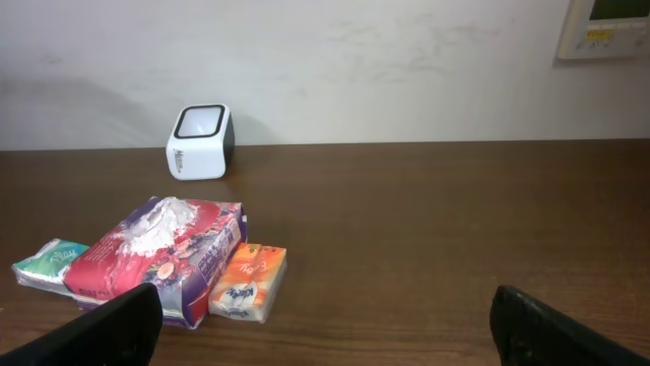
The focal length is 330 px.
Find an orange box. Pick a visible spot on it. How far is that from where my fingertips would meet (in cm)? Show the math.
Where the fingertips would meet: at (321, 302), depth ~ 9.5 cm
Orange box: at (242, 295), depth ~ 28.7 cm
Forward = object depth - fingertip depth = 28.7 - 9.5 = 19.2 cm
Right of the fingertips ~ -6.9 cm
Down from the fingertips ~ 6.4 cm
Straight-line distance = sqrt(forward**2 + right**2 + down**2) = sqrt(19.2**2 + (-6.9)**2 + 6.4**2) = 21.4 cm
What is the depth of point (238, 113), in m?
0.622
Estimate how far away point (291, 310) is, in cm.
29.8
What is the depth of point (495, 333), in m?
0.092
